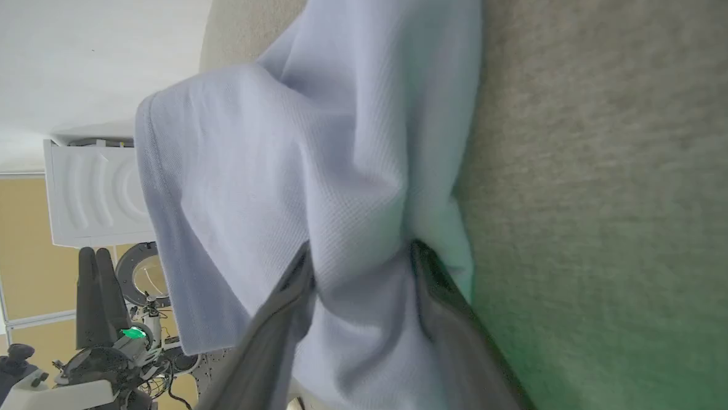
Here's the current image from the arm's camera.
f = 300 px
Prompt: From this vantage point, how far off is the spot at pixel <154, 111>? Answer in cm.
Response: 18.9

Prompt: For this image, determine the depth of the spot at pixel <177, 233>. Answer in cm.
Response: 19.8

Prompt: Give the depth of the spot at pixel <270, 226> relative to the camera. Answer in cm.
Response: 13.8

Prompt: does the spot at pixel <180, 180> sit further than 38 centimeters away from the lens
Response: no

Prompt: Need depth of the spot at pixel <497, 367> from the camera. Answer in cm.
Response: 6.1

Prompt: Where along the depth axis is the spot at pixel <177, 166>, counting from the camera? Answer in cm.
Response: 19.2

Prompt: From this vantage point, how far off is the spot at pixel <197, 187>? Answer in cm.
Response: 18.4

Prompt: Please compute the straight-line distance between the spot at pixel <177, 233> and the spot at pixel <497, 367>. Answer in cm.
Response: 20.3

